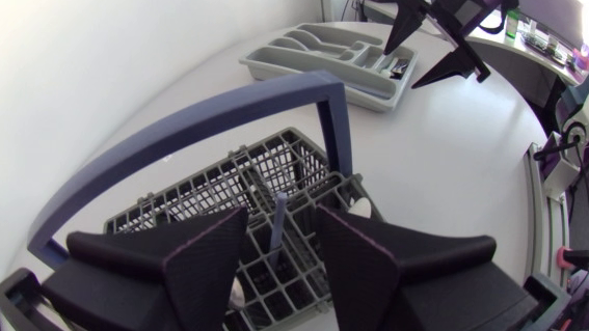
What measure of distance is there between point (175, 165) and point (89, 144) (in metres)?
0.334

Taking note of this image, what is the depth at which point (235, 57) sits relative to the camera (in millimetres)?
648

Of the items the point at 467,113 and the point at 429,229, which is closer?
the point at 429,229

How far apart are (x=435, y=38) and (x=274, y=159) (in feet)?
2.577

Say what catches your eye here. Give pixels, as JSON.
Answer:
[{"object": "upright utensil handle", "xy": [279, 220]}]

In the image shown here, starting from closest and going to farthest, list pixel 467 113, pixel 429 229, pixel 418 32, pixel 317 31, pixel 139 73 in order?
1. pixel 429 229
2. pixel 467 113
3. pixel 139 73
4. pixel 317 31
5. pixel 418 32

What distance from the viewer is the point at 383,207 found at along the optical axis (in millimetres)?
284

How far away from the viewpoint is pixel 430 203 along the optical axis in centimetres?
27.5

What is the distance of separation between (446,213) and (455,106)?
25.7 centimetres

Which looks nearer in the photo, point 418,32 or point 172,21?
point 172,21

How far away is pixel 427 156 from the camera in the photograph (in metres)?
0.325

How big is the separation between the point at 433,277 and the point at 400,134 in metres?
0.358

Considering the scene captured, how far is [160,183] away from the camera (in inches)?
14.06

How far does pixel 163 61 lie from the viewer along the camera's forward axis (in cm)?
55.8

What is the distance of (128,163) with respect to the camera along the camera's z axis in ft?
0.249

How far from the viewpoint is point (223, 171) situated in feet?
0.651

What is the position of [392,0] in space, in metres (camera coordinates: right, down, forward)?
(0.554, -0.890, 0.977)

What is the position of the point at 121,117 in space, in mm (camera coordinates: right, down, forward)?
(-472, -125, 506)
